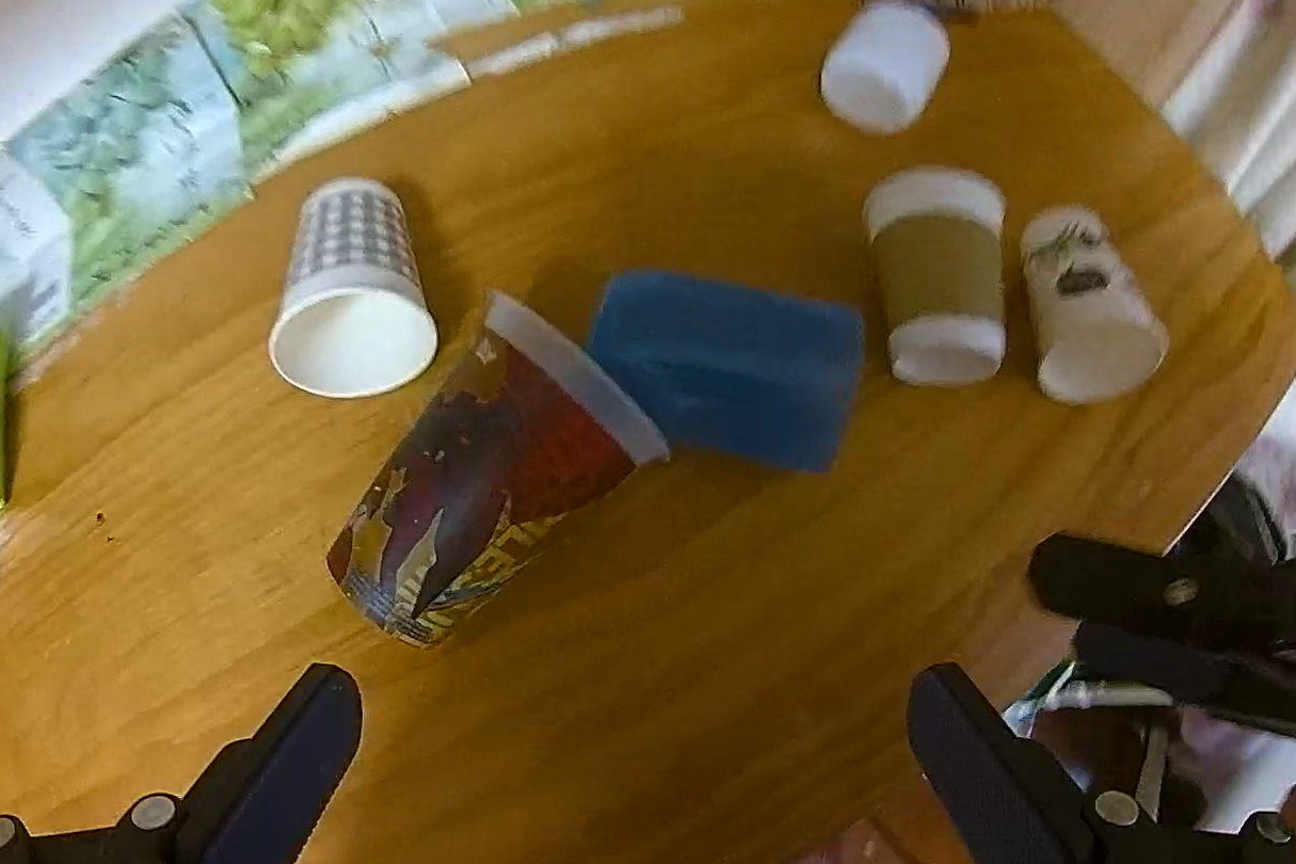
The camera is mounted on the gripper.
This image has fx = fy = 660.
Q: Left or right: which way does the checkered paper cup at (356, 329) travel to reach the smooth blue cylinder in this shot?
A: Right.
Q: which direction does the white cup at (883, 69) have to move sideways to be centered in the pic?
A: Left.
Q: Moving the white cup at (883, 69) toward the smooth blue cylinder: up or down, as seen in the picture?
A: Down.
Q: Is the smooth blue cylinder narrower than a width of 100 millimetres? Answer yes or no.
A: Yes.
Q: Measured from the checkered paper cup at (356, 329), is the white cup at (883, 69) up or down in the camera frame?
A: Up.
